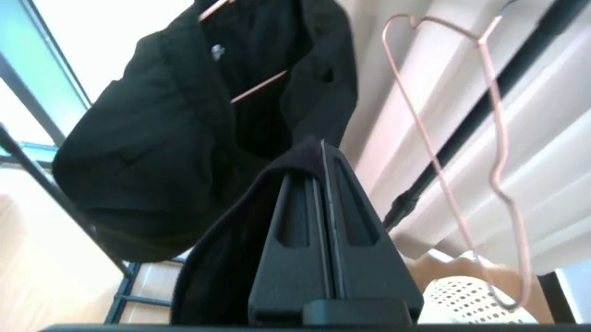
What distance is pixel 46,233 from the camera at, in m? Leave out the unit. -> 1.089
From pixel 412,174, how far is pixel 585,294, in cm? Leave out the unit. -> 73.2
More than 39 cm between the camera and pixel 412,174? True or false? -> True.
